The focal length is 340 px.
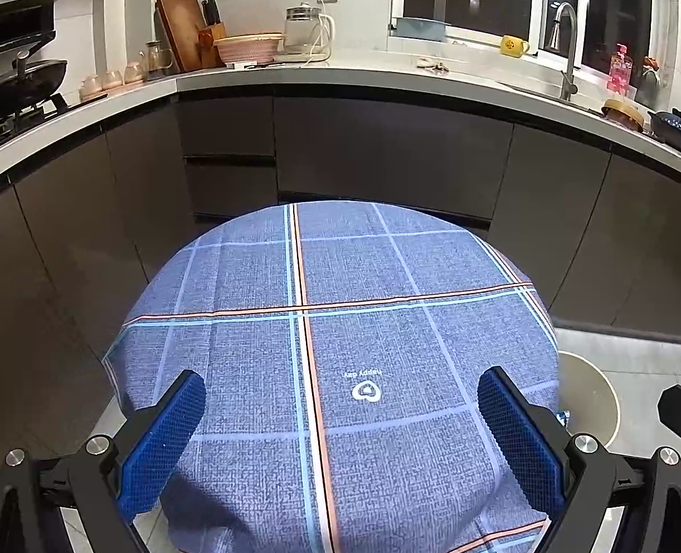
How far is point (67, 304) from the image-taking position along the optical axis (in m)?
0.669

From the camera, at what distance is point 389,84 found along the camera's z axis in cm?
79.9

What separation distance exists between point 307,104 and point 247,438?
877 millimetres

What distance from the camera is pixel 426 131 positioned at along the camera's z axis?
86.0 cm

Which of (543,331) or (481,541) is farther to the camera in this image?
(543,331)

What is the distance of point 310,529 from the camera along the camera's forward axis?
0.216 meters

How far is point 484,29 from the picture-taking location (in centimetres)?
113.5

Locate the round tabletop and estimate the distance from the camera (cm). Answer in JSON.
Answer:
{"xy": [331, 352], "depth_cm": 36.7}

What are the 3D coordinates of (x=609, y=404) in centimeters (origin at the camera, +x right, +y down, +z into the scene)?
(43.6, 20.5, 39.8)

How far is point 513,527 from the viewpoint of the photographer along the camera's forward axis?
232mm

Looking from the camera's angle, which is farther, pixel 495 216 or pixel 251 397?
pixel 495 216

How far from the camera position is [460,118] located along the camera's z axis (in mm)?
814

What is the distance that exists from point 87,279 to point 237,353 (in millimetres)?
682

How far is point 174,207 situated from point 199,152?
0.206 m

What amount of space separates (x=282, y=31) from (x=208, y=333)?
4.643ft

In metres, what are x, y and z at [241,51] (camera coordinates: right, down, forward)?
(-0.388, -0.879, 1.090)

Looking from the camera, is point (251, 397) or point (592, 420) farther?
point (592, 420)

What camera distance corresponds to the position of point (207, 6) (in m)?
1.043
